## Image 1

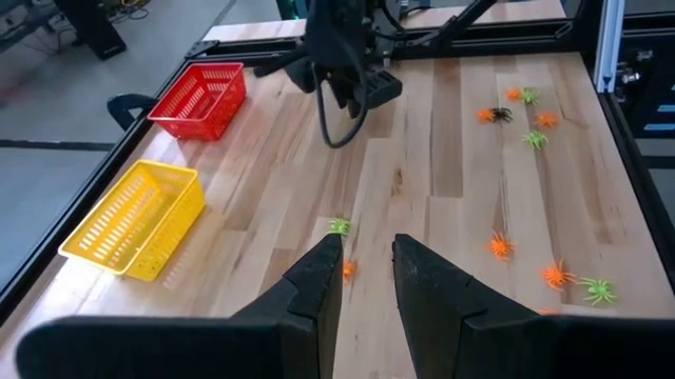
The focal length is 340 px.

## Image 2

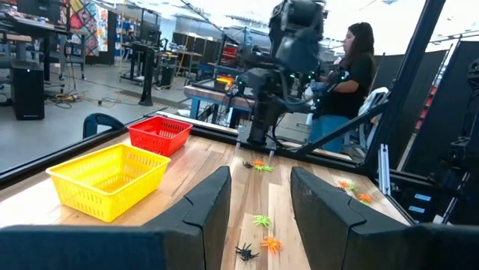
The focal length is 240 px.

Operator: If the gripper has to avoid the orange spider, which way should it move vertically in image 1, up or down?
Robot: up
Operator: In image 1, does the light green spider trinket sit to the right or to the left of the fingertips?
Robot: right
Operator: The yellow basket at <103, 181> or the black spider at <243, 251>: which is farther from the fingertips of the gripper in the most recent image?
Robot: the yellow basket
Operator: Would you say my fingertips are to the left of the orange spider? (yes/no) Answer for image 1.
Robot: yes
